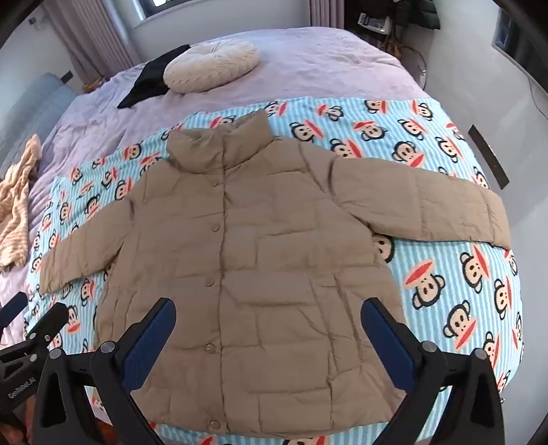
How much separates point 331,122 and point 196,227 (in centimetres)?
38.5

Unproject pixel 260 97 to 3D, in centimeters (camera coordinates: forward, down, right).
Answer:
(56.0, -36.3, -3.7)

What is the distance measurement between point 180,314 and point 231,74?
70.8cm

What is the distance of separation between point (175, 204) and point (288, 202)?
225 mm

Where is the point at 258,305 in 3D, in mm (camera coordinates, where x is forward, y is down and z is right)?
(290, 115, -21)

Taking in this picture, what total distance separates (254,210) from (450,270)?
1.229 feet

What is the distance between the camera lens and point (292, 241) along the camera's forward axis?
337 mm

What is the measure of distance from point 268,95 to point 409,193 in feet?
1.496

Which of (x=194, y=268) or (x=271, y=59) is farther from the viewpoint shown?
(x=271, y=59)

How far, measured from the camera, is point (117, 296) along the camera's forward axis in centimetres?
32.4

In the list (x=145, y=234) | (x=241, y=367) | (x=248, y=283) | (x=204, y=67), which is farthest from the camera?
(x=204, y=67)

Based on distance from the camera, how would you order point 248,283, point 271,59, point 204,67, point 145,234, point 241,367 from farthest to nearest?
point 271,59 → point 204,67 → point 145,234 → point 248,283 → point 241,367

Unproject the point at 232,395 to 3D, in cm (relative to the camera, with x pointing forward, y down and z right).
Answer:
(22.2, 23.0, -5.4)

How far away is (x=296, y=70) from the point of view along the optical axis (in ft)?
2.028

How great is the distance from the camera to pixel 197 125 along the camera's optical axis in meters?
0.521

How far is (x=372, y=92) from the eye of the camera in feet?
1.730

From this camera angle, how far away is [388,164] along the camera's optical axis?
388 mm

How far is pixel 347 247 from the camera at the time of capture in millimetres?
318

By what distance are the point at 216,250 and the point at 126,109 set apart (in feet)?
2.749

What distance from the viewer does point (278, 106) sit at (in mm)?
525

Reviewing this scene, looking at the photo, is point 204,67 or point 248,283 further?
point 204,67

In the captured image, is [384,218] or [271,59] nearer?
[384,218]

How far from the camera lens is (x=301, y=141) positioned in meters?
0.459
